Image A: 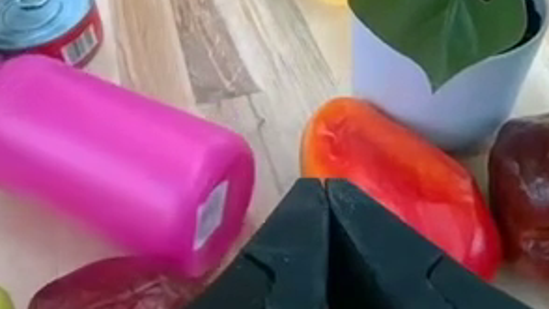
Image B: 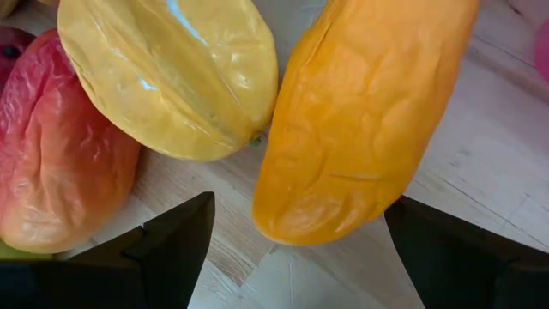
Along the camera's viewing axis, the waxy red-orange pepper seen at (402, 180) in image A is 27.4 cm out.
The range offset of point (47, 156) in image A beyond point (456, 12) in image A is 7.8 cm.
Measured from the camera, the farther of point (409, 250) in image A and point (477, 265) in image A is point (477, 265) in image A.
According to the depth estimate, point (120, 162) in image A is 26.4 cm from the camera.
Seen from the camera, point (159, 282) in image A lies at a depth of 24.1 cm.
